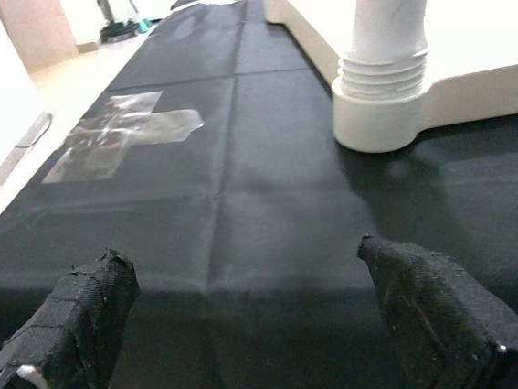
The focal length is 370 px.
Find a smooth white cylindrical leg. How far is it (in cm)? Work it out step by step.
Position in the image: (378, 91)
Opposite edges: (339, 75), (423, 75)
Span in pixels = 423 − 339 = 84 px
Real span ≈ 5.0 cm
Depth = focal length × real span ÷ span in pixels = 370 × 5.0 ÷ 84 = 22.0 cm
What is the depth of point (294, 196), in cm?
23.8
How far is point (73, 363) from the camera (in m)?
0.066
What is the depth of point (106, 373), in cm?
8.0
